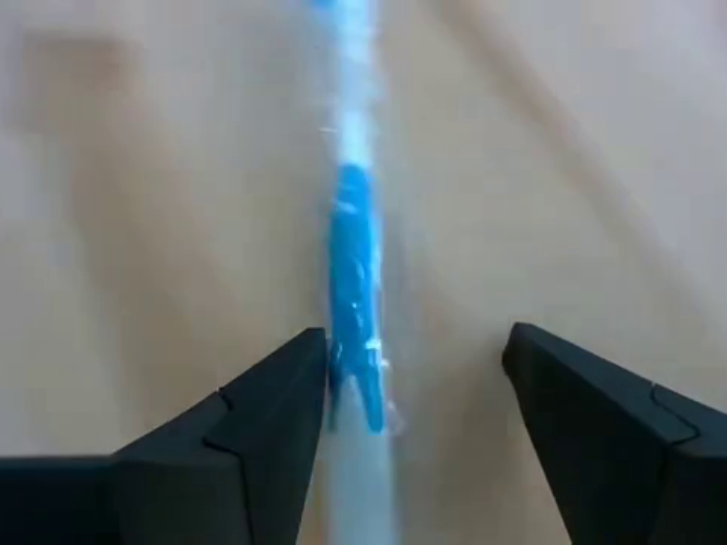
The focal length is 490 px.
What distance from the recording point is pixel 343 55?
110mm

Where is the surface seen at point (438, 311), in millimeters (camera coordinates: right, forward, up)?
(15, 97, -8)

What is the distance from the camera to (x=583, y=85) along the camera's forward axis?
9.9 cm

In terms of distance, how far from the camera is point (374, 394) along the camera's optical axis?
0.316 ft

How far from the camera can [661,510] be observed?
0.059 metres

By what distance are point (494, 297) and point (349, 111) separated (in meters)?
0.051

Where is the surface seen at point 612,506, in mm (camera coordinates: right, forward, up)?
(36, 69, -34)

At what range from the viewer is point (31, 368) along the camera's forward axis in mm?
108

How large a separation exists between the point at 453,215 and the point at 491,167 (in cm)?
1.3

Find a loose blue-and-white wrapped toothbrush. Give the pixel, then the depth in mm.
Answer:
[353,258], 100 mm

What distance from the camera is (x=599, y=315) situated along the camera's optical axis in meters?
0.091

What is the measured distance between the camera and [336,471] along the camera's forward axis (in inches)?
3.79

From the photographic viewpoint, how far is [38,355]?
109 millimetres

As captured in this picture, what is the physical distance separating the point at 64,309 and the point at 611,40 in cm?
13.1

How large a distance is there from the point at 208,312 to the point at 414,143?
0.056m

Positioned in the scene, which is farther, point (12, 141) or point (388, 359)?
point (12, 141)
